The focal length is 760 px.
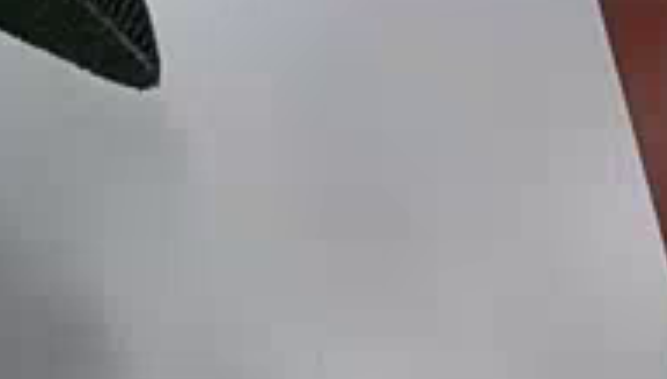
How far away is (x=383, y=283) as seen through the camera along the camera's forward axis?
288mm

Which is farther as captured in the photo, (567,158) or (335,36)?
(567,158)

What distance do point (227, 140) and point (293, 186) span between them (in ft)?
0.094

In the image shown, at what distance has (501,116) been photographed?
1.159ft

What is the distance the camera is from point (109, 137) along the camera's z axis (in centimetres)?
22.7

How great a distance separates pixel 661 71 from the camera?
2423 millimetres

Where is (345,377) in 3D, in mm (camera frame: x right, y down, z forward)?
(5, 67, 268)

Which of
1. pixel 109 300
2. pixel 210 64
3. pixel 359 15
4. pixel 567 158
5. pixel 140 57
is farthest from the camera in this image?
pixel 567 158

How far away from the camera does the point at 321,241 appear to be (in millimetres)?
271

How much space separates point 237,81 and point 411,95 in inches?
3.28

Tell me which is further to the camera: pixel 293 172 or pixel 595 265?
pixel 595 265

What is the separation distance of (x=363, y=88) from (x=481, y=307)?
0.108 m

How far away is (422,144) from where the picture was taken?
31.4cm

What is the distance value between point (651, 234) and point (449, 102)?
19.3 cm

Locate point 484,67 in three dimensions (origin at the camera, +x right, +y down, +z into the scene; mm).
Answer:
(71, -56, 350)

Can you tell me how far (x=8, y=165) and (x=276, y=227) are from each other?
0.274 ft

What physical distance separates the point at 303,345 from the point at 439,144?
0.111 meters

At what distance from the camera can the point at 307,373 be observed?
25.8 centimetres

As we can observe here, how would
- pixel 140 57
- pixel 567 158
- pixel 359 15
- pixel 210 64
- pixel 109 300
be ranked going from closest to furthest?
1. pixel 140 57
2. pixel 109 300
3. pixel 210 64
4. pixel 359 15
5. pixel 567 158

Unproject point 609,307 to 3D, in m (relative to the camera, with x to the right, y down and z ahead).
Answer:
(0.153, 0.065, 0.396)

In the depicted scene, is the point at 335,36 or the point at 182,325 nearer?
the point at 182,325

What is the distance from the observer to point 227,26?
0.260 meters

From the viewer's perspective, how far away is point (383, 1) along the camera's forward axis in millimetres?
312
